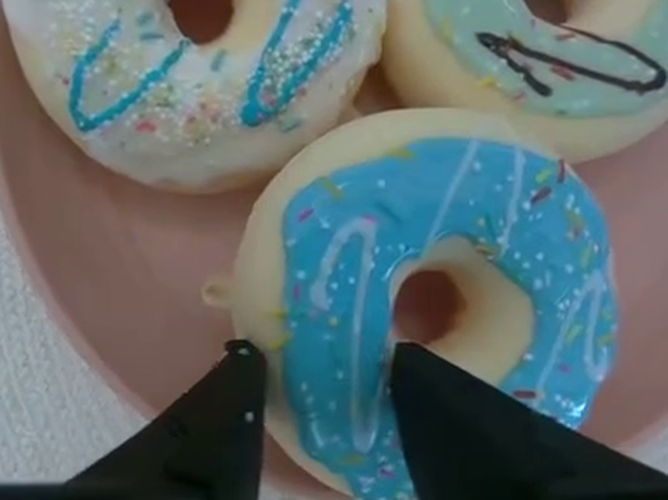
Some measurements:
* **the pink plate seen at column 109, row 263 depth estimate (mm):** 124
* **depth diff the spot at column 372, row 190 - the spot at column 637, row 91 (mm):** -31
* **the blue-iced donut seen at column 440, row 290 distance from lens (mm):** 133
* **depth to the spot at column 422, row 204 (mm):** 109
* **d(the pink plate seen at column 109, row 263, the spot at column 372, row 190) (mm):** 62
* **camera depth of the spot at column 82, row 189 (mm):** 125
